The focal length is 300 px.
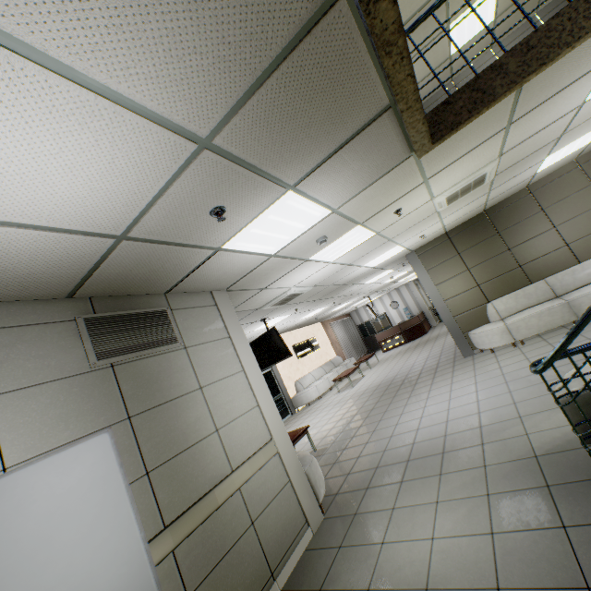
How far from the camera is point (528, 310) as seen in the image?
6.89 metres

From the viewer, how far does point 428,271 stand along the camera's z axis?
27.9ft

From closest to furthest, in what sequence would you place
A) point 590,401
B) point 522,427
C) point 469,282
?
point 590,401 → point 522,427 → point 469,282

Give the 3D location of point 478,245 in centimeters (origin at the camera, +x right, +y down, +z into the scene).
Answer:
(488, -134, 786)

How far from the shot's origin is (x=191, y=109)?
150 cm

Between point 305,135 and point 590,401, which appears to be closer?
point 305,135

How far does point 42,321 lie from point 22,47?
2.10 metres

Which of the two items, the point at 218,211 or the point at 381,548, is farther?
the point at 381,548

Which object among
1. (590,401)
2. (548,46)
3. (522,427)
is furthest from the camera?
(522,427)

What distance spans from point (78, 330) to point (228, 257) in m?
1.56

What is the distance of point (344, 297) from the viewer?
1192 centimetres

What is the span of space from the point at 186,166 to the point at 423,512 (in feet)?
12.5

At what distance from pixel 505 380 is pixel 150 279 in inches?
235

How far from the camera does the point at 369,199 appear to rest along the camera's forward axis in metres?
3.64

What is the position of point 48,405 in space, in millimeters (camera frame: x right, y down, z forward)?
(-1848, 826, 2211)

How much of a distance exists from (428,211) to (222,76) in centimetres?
489

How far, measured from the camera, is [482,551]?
230 centimetres

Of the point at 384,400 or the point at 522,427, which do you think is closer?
the point at 522,427

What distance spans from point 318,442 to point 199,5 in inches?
290

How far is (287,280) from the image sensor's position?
5441 mm

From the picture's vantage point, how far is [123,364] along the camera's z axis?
2773 millimetres

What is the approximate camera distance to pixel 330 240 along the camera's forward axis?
14.5 ft

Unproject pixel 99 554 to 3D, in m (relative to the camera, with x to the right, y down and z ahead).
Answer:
(-1.14, 1.51, 1.72)
